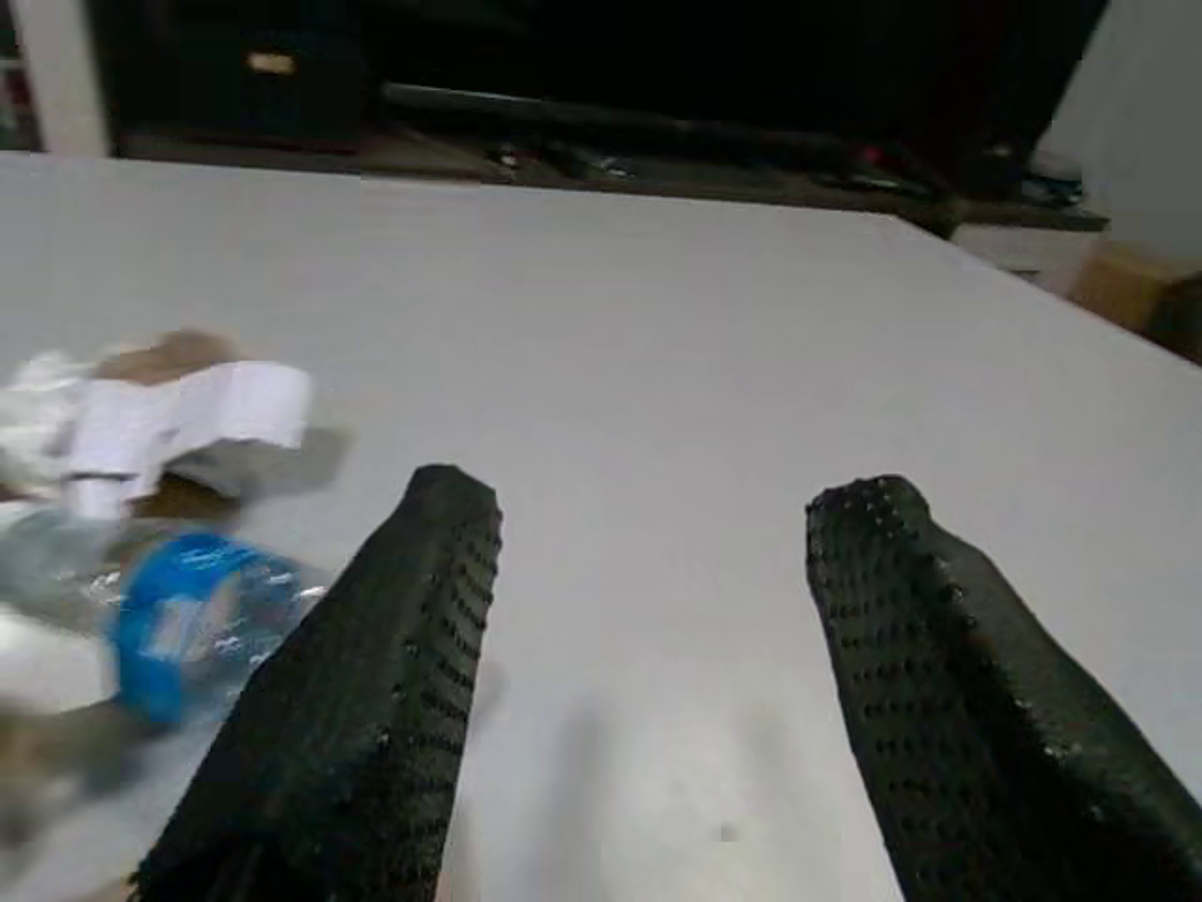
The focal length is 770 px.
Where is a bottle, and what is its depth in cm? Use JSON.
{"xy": [194, 606], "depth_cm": 19.7}
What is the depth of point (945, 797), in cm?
6.8
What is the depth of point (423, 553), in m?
0.078
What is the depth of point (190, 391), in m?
0.287
